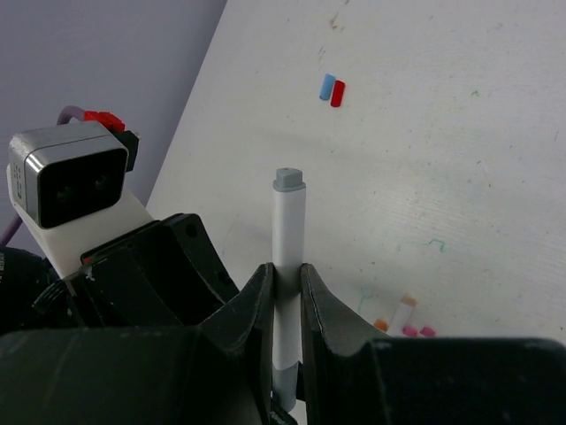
Which object has the greater depth, the spot at pixel 251,242 or the spot at pixel 83,274? -> The spot at pixel 251,242
Which object has the greater depth, the spot at pixel 26,230 or the spot at pixel 42,152? -> The spot at pixel 26,230
Which object has the greater depth, the spot at pixel 386,166 or the spot at pixel 458,298? -> The spot at pixel 386,166
